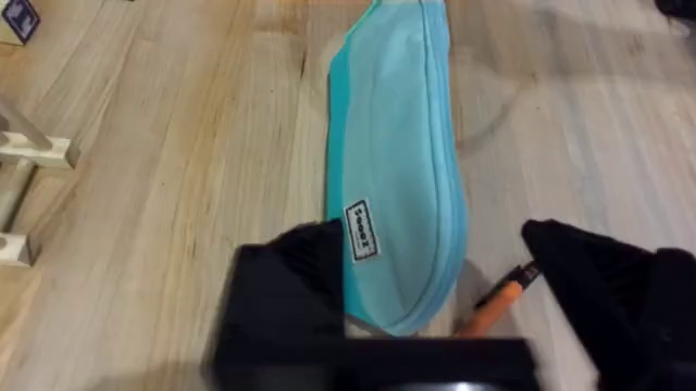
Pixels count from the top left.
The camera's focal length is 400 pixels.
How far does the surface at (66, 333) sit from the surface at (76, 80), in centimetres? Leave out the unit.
18.4

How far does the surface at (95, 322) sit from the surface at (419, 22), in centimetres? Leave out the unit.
26.5

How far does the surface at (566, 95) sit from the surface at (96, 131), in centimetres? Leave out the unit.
38.7

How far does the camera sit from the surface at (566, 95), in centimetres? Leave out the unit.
35.9

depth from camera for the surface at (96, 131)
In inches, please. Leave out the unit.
11.0

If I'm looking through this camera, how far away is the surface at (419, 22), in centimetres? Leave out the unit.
25.2

